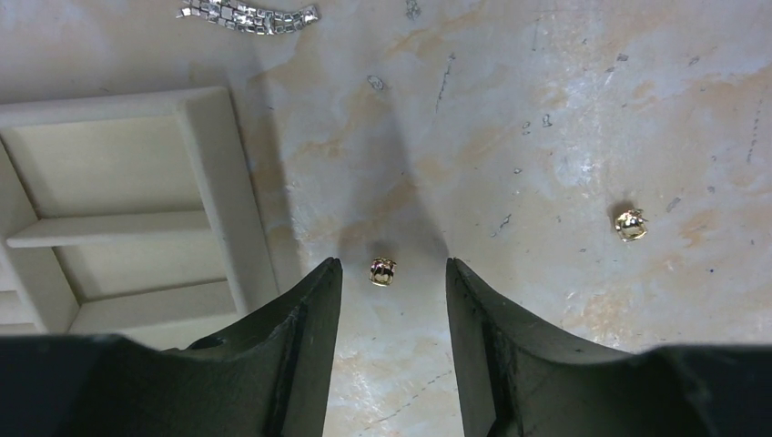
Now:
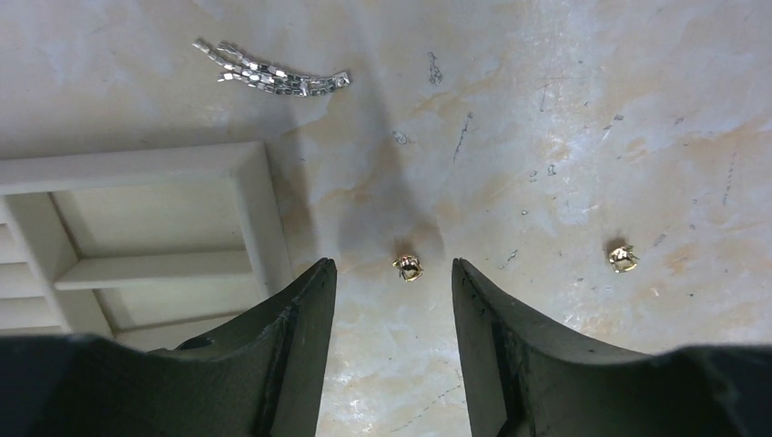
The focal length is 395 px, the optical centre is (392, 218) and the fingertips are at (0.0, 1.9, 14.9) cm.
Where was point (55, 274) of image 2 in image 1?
[8, 230]
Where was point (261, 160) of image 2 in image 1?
[226, 109]
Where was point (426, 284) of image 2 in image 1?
[410, 255]
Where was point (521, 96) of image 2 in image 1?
[509, 32]
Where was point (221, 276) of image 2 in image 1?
[189, 239]
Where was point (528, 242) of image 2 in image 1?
[522, 206]
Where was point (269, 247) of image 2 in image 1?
[236, 208]
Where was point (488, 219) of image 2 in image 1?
[476, 178]
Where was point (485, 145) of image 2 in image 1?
[471, 91]
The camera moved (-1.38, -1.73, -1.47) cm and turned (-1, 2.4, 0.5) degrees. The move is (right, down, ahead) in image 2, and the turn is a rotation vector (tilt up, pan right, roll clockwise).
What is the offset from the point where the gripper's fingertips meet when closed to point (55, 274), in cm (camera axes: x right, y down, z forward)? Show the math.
Match in image 1: (8, 230)
Lens distortion: small
Without the rotation = (8, 230) rotated by (1, -2.4, -0.5) degrees = (-25, 227)
Parallax in x = -25 − 55 = -80 px
Pixels from centre = -25 − 392 = -417 px
Depth = (focal length × move right − pixels from centre × move ahead) / parallax = (395 × (-1.38) − (-417) × (-1.47)) / (-80) = (-545.1 − 612.99) / (-80) = -1158.09 / (-80) = 14.5 cm
Right of the camera ≈ -12.6 cm
Down from the camera ≈ 2.1 cm
From the fingertips = (right, down, depth) − fingertips = (-12.6, 2.1, 14.5) − (0.0, 1.9, 14.9) = (-12.6, 0.2, -0.4) cm
Between the fingers? no
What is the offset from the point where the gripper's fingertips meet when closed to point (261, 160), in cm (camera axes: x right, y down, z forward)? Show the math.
Match in image 1: (226, 109)
Lens distortion: small
Without the rotation = (226, 109) rotated by (1, -2.4, -0.5) degrees = (204, 101)
Parallax in y = 101 − 160 = -59 px
Pixels from centre = 101 − 218 = -117 px
Depth = (focal length × move down − pixels from centre × move ahead) / parallax = (395 × (-1.73) − (-117) × (-1.47)) / (-59) = (-683.35 − 171.99) / (-59) = -855.34 / (-59) = 14.5 cm
Right of the camera = (x − centre x) × depth / focal length = (261 − 392) × 14.5 / 395 = -4.8 cm
Down from the camera = (y − centre y) × depth / focal length = (160 − 218) × 14.5 / 395 = -2.1 cm
From the fingertips = (right, down, depth) − fingertips = (-4.8, -2.1, 14.5) − (0.0, 1.9, 14.9) = (-4.8, -4.0, -0.4) cm
Between the fingers? no
